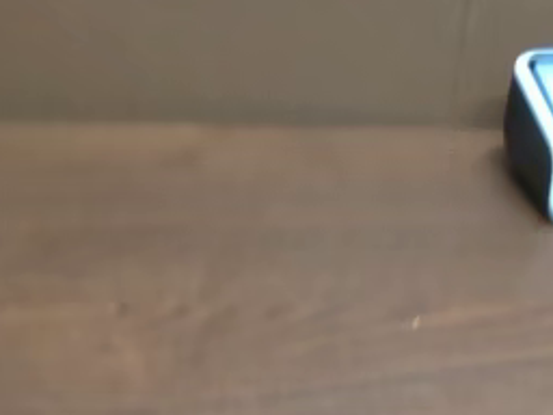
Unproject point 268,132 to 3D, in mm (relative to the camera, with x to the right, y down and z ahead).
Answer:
(-6, -67, 632)

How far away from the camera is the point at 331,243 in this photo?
19.10 inches

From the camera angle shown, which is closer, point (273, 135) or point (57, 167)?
point (57, 167)

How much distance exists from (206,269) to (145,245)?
0.050 meters

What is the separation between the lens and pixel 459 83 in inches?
24.95

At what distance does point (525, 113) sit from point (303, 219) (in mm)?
187

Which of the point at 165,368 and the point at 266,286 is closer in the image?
the point at 165,368

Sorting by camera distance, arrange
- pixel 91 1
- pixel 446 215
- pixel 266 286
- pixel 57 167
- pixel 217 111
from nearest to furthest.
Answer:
pixel 266 286, pixel 446 215, pixel 57 167, pixel 91 1, pixel 217 111

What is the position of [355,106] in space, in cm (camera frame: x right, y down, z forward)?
(7.4, -9.3, 65.0)

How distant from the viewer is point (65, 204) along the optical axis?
524 millimetres

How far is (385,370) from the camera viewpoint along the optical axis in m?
0.382

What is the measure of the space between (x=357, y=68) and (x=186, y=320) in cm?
31.4

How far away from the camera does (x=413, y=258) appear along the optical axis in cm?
47.1

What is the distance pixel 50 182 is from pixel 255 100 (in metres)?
0.202

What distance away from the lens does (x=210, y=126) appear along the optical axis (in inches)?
25.16

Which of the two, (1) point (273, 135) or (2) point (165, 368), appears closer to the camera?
(2) point (165, 368)

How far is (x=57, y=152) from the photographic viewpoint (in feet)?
1.950

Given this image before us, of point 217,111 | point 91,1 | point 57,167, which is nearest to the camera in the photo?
point 57,167

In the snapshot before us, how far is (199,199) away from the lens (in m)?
0.532

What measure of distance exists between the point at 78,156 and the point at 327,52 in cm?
23.3

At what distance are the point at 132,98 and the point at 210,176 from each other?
0.143m

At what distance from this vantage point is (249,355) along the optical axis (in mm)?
391

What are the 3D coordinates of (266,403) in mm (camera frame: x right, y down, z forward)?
(-5, 101, 362)
